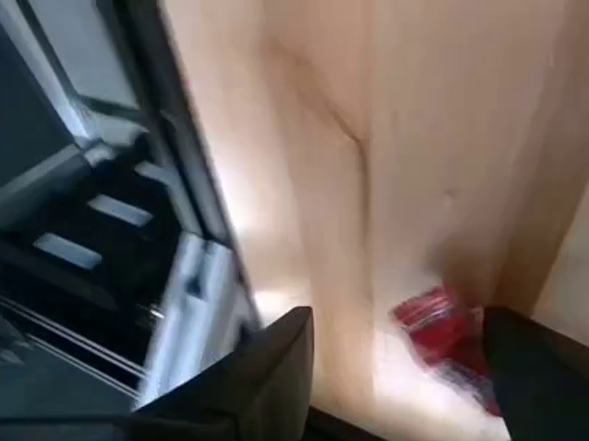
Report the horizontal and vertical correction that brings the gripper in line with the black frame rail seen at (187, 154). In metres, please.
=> 0.060 to the left, then 0.036 up
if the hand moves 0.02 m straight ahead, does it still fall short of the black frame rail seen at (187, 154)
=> Yes.
